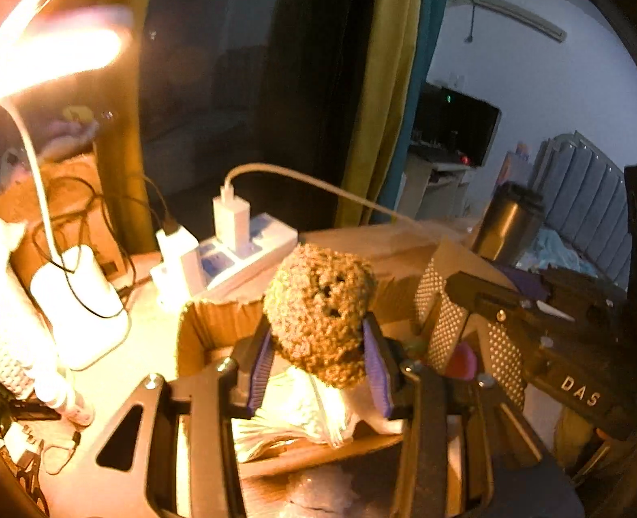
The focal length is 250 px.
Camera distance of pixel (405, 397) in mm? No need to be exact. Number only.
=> 67
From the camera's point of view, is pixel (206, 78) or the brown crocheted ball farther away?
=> pixel (206, 78)
